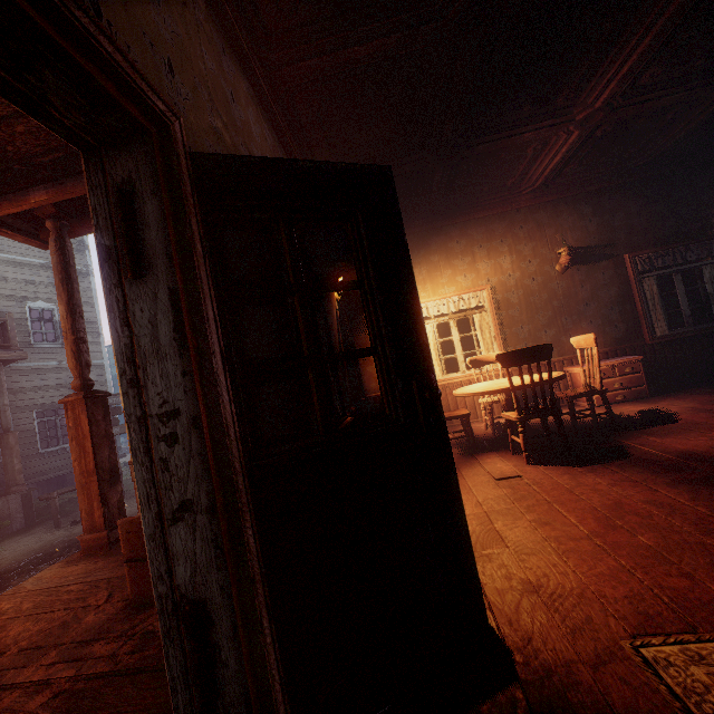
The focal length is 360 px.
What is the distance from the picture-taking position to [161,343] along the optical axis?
46.4 inches

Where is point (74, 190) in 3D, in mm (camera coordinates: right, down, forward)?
(-2861, -1687, 3611)

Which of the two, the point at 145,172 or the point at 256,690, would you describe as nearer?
the point at 256,690

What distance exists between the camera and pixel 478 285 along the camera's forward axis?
6.75 metres

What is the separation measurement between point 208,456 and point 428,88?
13.4 feet

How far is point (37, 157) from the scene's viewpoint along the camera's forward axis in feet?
10.9

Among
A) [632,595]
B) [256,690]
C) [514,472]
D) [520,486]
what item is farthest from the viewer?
[514,472]

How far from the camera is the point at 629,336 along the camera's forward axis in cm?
642

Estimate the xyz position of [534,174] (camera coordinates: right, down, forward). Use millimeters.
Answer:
(2944, -3018, 5906)

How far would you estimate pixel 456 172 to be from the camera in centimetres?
533

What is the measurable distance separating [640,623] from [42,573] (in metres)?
4.68

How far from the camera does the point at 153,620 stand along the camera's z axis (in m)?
2.25

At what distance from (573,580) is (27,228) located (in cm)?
617

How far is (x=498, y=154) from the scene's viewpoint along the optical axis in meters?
5.07

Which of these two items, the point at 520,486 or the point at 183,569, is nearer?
the point at 183,569

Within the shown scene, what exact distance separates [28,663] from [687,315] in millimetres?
9214

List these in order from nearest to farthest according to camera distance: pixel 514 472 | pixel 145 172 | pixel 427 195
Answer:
1. pixel 145 172
2. pixel 514 472
3. pixel 427 195

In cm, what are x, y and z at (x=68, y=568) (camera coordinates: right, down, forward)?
(-274, 201, 340)

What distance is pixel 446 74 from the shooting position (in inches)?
136

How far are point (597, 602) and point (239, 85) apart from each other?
12.4ft

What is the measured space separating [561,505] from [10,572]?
9.21 m

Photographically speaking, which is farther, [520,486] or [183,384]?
[520,486]

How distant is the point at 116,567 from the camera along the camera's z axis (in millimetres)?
3188
